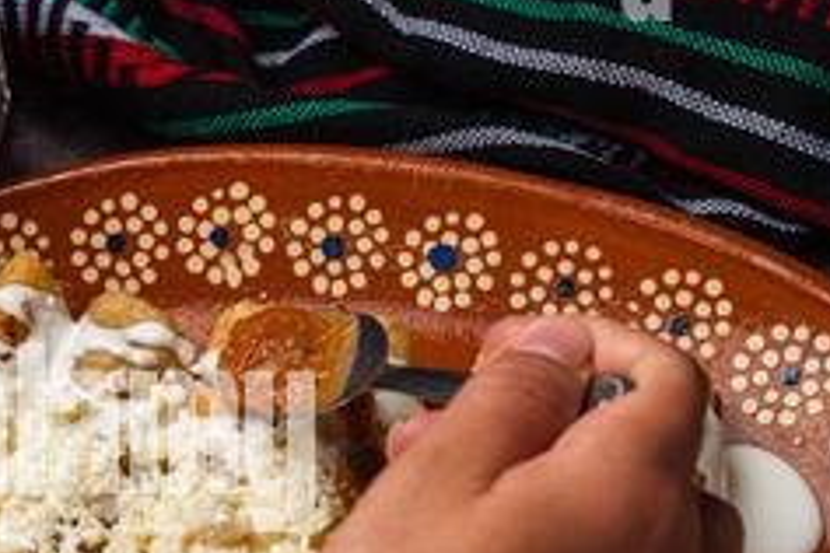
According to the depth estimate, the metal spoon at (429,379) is 56 cm from the camera.
